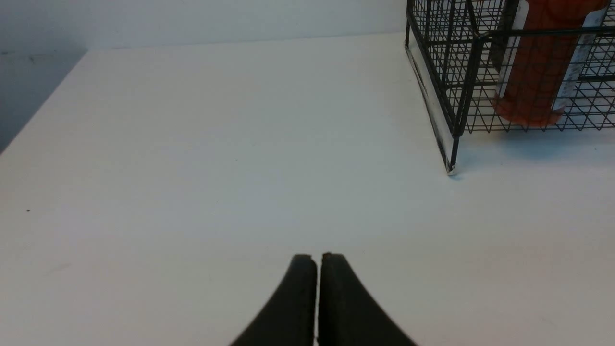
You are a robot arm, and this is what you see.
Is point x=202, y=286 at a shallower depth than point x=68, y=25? Yes.
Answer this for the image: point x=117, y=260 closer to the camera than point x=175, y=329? No.
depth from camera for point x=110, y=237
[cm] 32cm.
